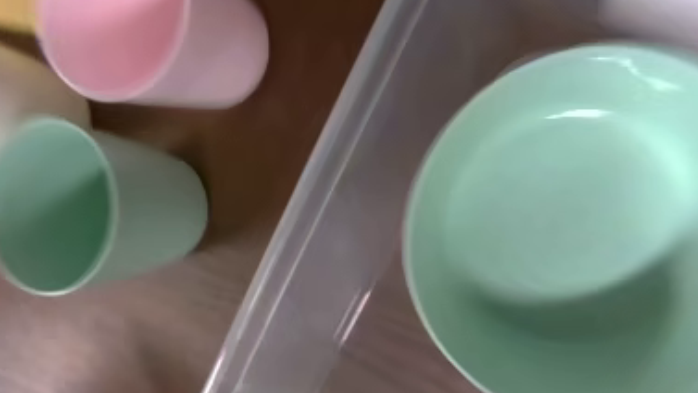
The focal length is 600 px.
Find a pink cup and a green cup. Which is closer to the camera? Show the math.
Pink cup: pixel (152, 26), depth ≈ 25.4 cm
Green cup: pixel (91, 201), depth ≈ 31.9 cm
Depths: 25.4 < 31.9
Closer: pink cup
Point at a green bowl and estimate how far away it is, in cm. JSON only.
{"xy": [613, 228], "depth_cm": 22.8}
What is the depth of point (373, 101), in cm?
19.4
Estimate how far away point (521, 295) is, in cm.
23.5
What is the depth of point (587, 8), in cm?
22.1
